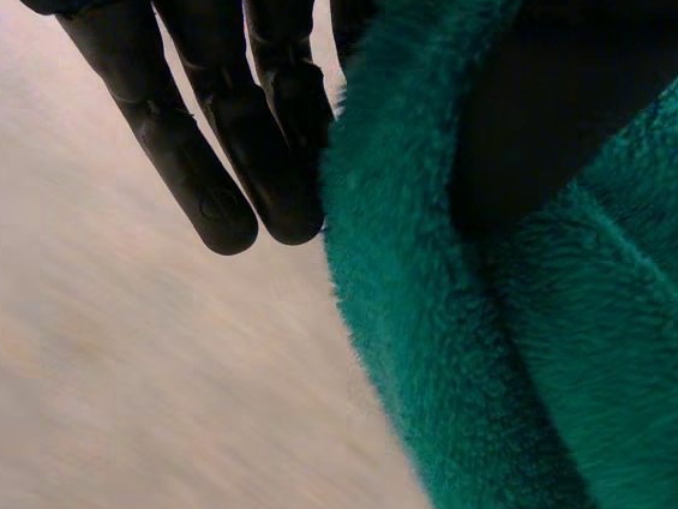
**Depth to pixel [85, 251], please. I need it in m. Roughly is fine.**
0.47 metres

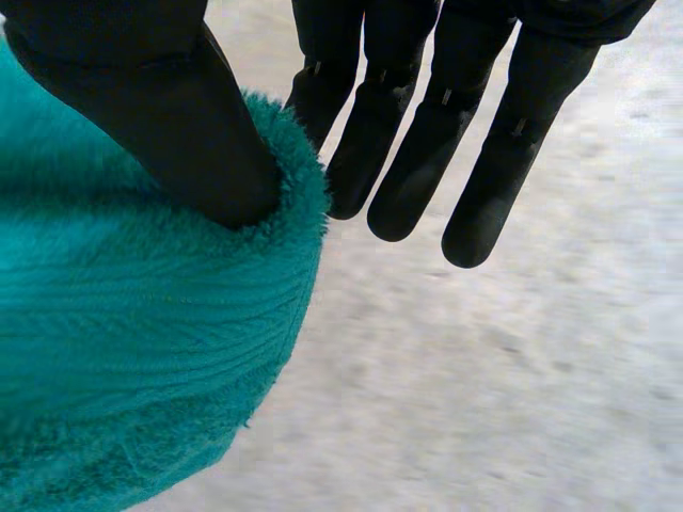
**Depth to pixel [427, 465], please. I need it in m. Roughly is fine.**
0.49 metres

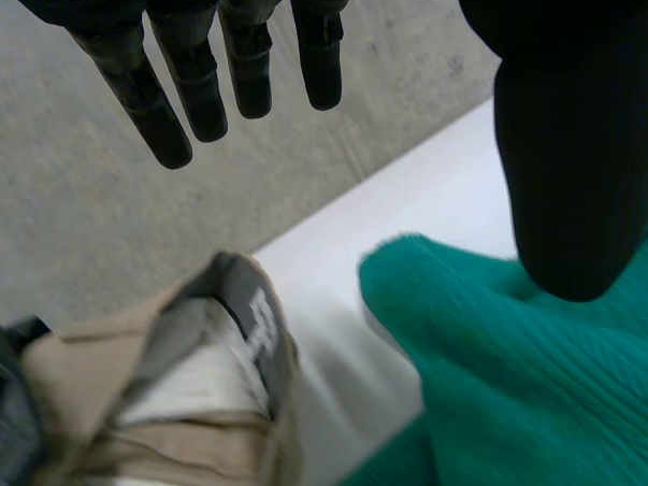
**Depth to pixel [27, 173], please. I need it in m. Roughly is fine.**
0.47 metres

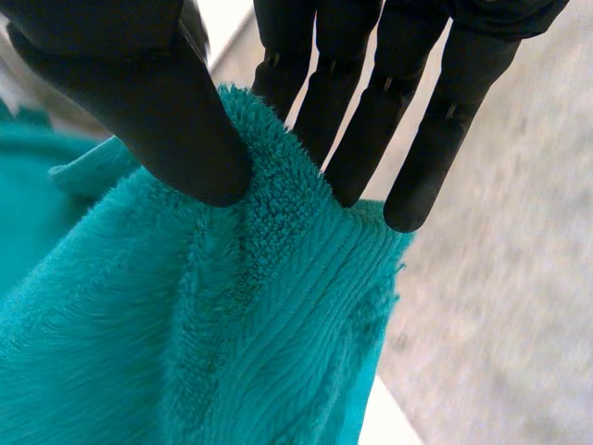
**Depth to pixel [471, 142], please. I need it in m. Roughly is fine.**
0.56 metres

